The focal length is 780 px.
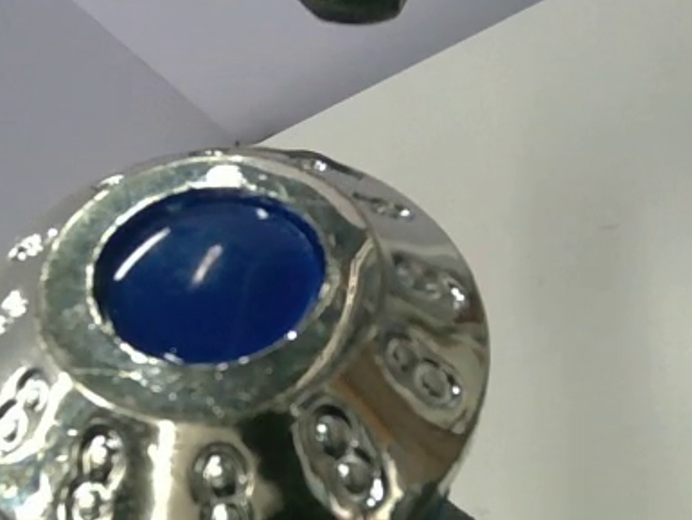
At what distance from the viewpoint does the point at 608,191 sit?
630 mm

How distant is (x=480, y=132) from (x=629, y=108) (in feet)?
0.476

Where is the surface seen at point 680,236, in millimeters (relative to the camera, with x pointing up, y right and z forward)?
(15, 236, 569)

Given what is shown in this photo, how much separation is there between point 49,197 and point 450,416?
2.744 feet

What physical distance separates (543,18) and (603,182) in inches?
9.18

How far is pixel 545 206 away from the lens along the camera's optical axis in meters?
0.664

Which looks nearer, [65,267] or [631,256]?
[65,267]

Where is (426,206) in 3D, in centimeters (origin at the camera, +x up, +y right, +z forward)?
(5.0, 7.6, 75.9)

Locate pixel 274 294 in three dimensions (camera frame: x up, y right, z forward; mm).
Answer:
(-3, -6, 64)

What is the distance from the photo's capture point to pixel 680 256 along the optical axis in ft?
1.839

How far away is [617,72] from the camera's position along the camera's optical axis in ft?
2.276

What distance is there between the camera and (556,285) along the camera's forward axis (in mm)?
613

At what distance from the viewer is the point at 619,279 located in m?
0.581

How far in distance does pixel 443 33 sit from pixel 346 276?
0.886 meters

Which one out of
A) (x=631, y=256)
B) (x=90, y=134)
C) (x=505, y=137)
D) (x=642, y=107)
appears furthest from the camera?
(x=90, y=134)

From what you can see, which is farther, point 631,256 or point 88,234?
point 631,256

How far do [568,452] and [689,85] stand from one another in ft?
1.020

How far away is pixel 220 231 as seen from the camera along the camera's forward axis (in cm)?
6.9

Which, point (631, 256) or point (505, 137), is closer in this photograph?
point (631, 256)

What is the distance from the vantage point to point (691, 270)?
0.549 m

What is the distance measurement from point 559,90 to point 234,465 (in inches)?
28.36

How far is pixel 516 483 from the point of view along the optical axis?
53.8cm

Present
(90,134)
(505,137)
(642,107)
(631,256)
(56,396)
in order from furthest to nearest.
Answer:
(90,134) > (505,137) > (642,107) > (631,256) > (56,396)
